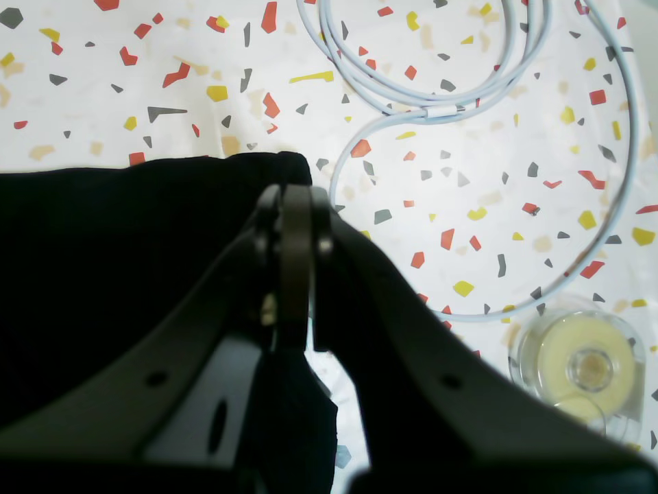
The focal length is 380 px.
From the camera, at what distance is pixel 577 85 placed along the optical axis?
271mm

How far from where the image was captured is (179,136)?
226 mm

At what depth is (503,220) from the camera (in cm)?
25.5

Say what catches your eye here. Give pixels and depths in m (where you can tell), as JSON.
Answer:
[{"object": "clear tape roll", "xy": [579, 360]}, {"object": "t-shirt", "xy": [70, 276], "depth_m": 0.194}, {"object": "table", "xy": [70, 83], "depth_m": 0.218}, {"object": "pale looped cable", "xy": [480, 88]}]

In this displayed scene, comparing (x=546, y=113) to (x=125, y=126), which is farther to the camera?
(x=546, y=113)

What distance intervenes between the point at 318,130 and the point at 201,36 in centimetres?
9.5

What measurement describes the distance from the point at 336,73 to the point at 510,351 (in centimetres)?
21.1

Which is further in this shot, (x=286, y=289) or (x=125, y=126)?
(x=125, y=126)

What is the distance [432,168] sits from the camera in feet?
0.820

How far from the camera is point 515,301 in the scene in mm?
252

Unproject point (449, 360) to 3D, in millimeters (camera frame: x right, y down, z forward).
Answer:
(20, 19, 63)

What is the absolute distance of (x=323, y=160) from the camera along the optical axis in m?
0.239

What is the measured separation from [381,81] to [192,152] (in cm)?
13.0

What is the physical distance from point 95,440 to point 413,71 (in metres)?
0.265

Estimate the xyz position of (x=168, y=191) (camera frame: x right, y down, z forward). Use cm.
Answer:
(-8.8, -3.0, 19.9)

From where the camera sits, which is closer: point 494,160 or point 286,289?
point 286,289

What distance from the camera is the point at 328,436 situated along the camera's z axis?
219mm

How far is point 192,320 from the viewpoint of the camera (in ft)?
0.227
